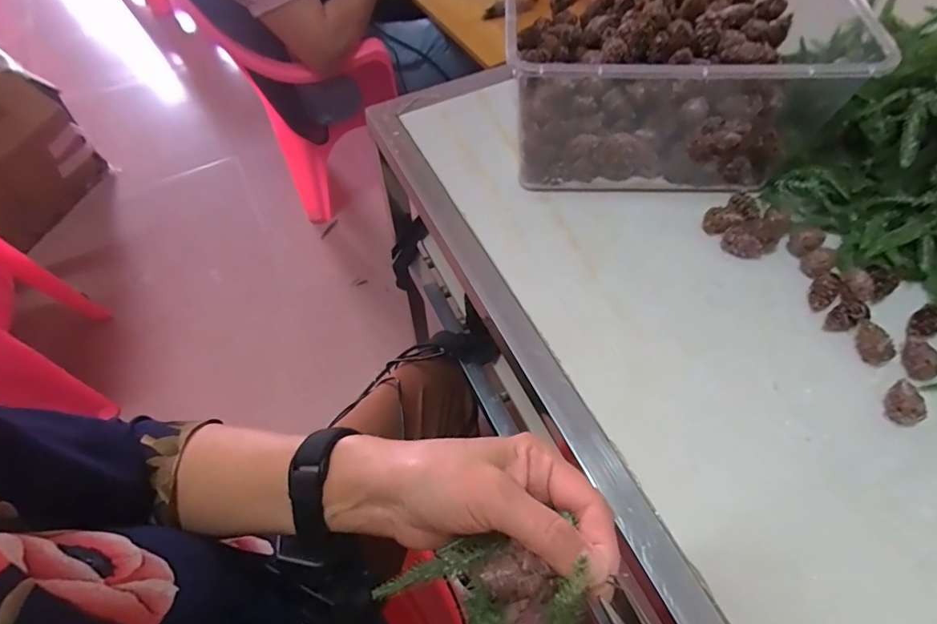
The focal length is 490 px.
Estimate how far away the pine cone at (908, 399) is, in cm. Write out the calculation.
Opposite edges: (904, 378), (904, 426)
Actual span ≈ 3.7 cm
Apparent span = 426 - 378 = 48 px
Depth = focal length * actual span / apparent span = 490 * 3.7 / 48 = 37.8 cm
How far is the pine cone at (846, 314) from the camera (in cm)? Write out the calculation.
Opposite edges: (823, 329), (866, 304)
Actual span ≈ 4.2 cm
Apparent span = sqrt((866 - 823)^2 + (329 - 304)^2) = 50 px
Depth = focal length * actual span / apparent span = 490 * 4.2 / 50 = 41.2 cm
